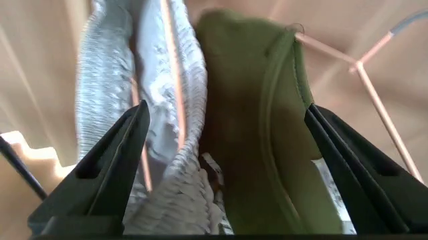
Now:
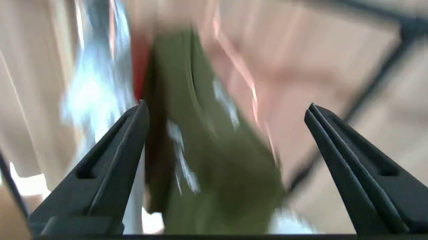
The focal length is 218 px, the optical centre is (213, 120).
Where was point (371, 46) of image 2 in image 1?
out of view
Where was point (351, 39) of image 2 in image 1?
out of view
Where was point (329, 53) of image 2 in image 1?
out of view
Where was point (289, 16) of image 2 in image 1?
[418, 24]
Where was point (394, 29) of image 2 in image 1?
out of view
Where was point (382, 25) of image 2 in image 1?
out of view
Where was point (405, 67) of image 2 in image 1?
out of view
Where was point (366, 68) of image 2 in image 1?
out of view
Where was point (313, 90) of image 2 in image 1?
[400, 121]
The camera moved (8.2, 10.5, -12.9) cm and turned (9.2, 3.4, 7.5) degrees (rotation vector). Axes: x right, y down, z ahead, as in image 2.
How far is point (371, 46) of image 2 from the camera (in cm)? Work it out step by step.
Same point in image 1: out of view, so can't triangulate
Estimated depth ≈ 48.6 cm
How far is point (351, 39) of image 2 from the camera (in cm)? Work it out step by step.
Same point in image 1: out of view, so can't triangulate
Estimated depth ≈ 47.4 cm
